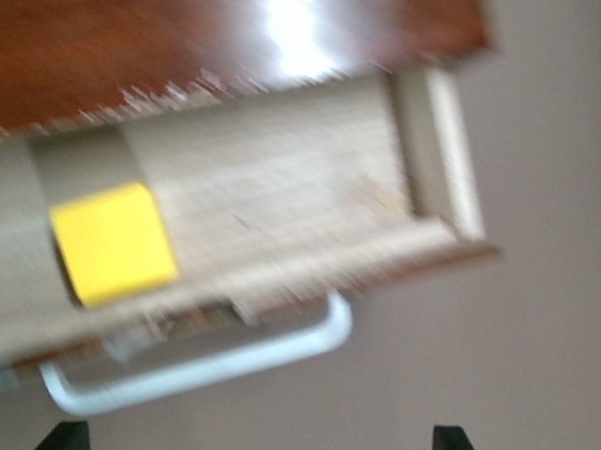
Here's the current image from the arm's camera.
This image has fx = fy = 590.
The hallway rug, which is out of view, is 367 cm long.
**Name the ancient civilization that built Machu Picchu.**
The Inca

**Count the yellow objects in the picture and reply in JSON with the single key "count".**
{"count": 1}

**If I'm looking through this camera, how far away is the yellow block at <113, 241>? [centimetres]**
31.1

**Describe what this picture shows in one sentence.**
A blurry view of an open wooden drawer with a pale handle and worn edges, holding a yellow square object, against a plain greyish background.

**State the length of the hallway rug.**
367 cm

